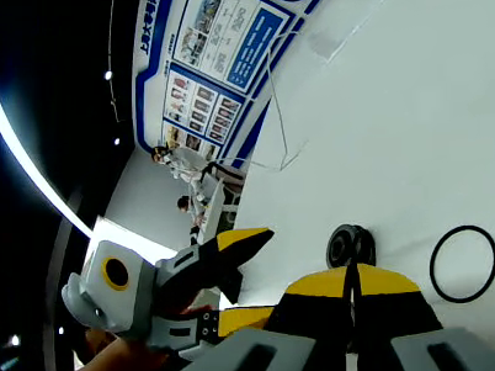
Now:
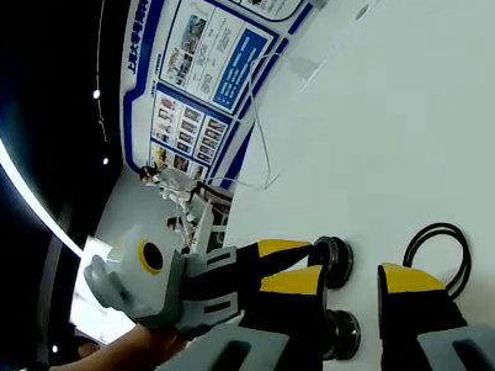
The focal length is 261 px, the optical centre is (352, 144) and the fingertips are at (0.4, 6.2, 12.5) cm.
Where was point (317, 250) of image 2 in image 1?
[338, 240]
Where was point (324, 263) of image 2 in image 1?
[347, 255]
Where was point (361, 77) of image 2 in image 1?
[384, 58]
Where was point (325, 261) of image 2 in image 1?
[347, 252]
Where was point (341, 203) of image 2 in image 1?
[362, 190]
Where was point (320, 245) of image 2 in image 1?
[341, 234]
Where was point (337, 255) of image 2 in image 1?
[360, 244]
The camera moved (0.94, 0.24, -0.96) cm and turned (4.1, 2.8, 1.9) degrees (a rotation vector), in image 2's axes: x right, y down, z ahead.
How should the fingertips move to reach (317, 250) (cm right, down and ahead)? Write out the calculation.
In image 1: (338, 240)
Lens distortion: too large to triangulate
Depth by eye: about 20.0 cm
Right of the camera: about -2.9 cm
Down from the camera: about 8.7 cm
Offset = (right, down, depth) - fingertips = (-2.9, 8.7, 20.0) - (0.4, 6.2, 12.5) = (-3.3, 2.5, 7.5) cm
Would the fingertips close on that exact spot? no
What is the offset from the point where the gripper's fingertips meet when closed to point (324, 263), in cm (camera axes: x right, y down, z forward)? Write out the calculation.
In image 1: (347, 255)
Lens distortion: too large to triangulate
Depth by eye: about 18.8 cm
Right of the camera: about -2.2 cm
Down from the camera: about 9.3 cm
Offset = (right, down, depth) - fingertips = (-2.2, 9.3, 18.8) - (0.4, 6.2, 12.5) = (-2.6, 3.1, 6.3) cm
Would the fingertips close on that exact spot? no
